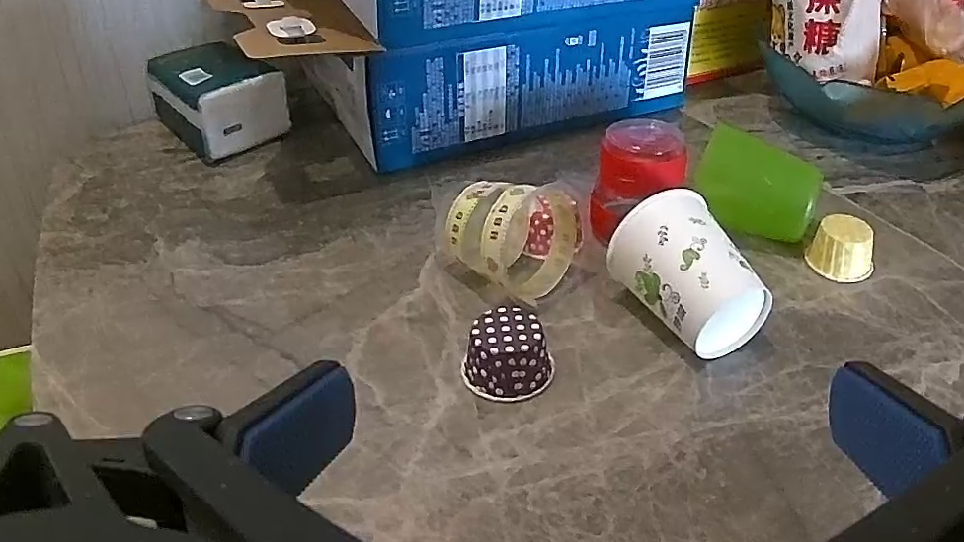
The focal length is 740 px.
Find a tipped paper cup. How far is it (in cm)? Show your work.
Position in the image: (685, 280)
Endpoints: (630, 211), (755, 335)
Apparent size = sqrt((755 - 630)**2 + (335 - 211)**2) = 176 px
Actual size ~ 9.7 cm
Distance = focal length * actual size / apparent size = 740 * 9.7 / 176 = 40.8 cm
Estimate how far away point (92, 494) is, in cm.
6.5
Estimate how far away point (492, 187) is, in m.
0.446
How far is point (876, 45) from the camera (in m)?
0.608
